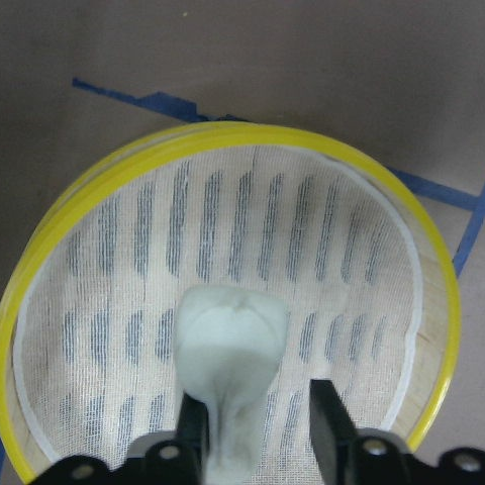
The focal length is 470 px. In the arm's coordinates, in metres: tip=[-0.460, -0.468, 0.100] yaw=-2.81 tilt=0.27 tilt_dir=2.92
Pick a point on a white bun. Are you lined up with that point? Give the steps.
White bun: pixel (231, 333)
Where the gripper would land: (253, 403)
Error right in the image ≈ -0.004 m
Error up in the image ≈ 0.020 m
Image right, in the arm's axes = (cos(yaw), sin(yaw)) = (cos(-2.81), sin(-2.81)) = (-0.946, -0.326)
Image up, in the arm's axes = (-sin(yaw), cos(yaw)) = (0.326, -0.946)
Move = error right · image right + error up · image up = -0.004 · (-0.946, -0.326) + 0.020 · (0.326, -0.946) = (0.010, -0.018) m
New position = tip + move = (-0.460, -0.468) + (0.010, -0.018) = (-0.450, -0.486) m
Distance to move = √(0.010² + (-0.018)²) = 0.021 m
Lined up (within 0.02 m)? 0.021 ≥ 0.02, so no
